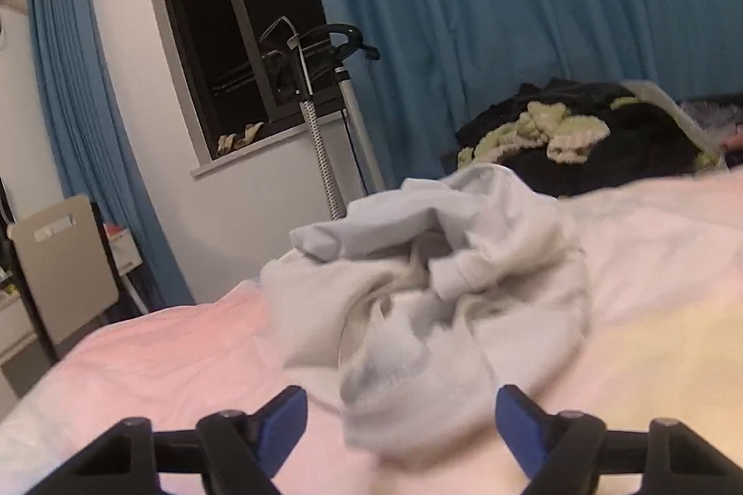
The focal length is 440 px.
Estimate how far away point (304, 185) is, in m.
1.53
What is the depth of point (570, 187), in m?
0.94
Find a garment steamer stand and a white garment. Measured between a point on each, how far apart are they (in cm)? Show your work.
Garment steamer stand: at (292, 49), depth: about 102.0 cm
White garment: at (448, 290), depth: about 24.6 cm
Difference across the image: about 71.8 cm
Depth difference = 102.0 - 24.6 = 77.4 cm
Straight-line distance = sqrt(difference across the image^2 + depth difference^2) = sqrt(71.8^2 + 77.4^2) = 105.6 cm
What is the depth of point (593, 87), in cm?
103.4
